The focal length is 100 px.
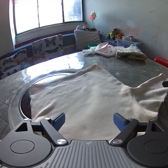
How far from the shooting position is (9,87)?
1.138ft

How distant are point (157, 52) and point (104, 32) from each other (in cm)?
136.8

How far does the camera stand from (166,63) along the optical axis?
938 millimetres

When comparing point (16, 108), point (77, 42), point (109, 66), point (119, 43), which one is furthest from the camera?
point (77, 42)

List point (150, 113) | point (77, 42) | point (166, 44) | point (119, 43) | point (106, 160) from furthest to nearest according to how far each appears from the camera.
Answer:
point (77, 42) → point (119, 43) → point (166, 44) → point (150, 113) → point (106, 160)

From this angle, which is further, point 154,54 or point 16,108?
point 154,54

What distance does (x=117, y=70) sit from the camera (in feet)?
1.24

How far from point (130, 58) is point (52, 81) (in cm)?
43.9

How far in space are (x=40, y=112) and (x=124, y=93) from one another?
0.753ft

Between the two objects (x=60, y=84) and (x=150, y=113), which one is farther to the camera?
(x=60, y=84)

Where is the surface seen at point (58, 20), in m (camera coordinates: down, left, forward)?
(-1.820, 0.745, 2.218)

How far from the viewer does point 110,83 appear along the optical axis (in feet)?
0.98

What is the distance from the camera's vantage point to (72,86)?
30.5cm

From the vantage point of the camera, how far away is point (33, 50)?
1.50 m

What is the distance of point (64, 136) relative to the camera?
162mm

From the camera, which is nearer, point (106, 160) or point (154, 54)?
point (106, 160)

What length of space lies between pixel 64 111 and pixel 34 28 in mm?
2692

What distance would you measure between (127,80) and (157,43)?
150.7cm

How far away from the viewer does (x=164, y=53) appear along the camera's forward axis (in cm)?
110.1

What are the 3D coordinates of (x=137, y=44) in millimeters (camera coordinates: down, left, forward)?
(-683, -880, 1327)

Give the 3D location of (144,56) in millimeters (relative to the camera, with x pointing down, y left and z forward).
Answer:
(-165, -348, 463)

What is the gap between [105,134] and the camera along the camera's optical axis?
0.521 ft

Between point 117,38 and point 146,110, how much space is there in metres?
1.71
